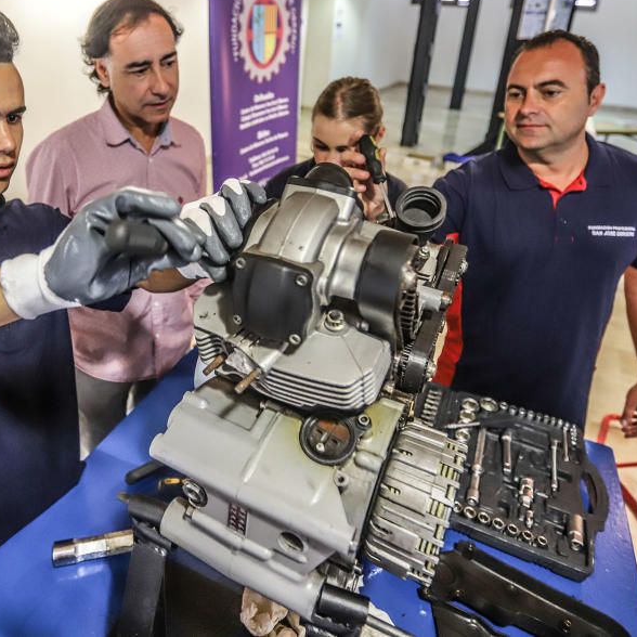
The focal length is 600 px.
the work glove seen at x=94, y=259 vs the socket wrench set seen at x=519, y=479, which is further away
Reply in plain English.
=> For the work glove seen at x=94, y=259 versus the socket wrench set seen at x=519, y=479, the deeper object is the socket wrench set.
Tell me the distance from the viewpoint to the socket bit seen at x=92, y=547. I need it in m. Reply in plain English.
=> The camera is separated from the socket bit seen at x=92, y=547 by 0.763 m.
is the surface at x=297, y=286 more distant from the lens than the metal stand seen at x=636, y=506
Answer yes or no.
=> no
Which one is deeper in the image, the surface at x=9, y=411 or the surface at x=237, y=408? Reply in plain English.
=> Between the surface at x=237, y=408 and the surface at x=9, y=411, the greater distance from the camera belongs to the surface at x=9, y=411.
Checking: how far is the socket bit seen at x=92, y=547 from the work glove seen at x=94, y=259? I need it in m. Reply in plain English.
=> Between the socket bit seen at x=92, y=547 and the work glove seen at x=94, y=259, the distance is 0.421 m.
What depth would a depth sensor at the camera report for the surface at x=103, y=475? I need it in m. Reply in plain English.
=> In this image, the depth of the surface at x=103, y=475 is roughly 0.899 m.
Quick check: how far is the surface at x=9, y=411 from the surface at x=297, y=286? I need it in m. Reply in plain English.
=> A straight line from the surface at x=9, y=411 to the surface at x=297, y=286 would be 0.507 m long.
what is distance between the metal stand seen at x=636, y=506 and the socket wrench set seen at x=519, y=479
I need it in m. Reply in plain English.
=> The Euclidean distance from the metal stand seen at x=636, y=506 to the socket wrench set seen at x=519, y=479 measures 0.736 m.
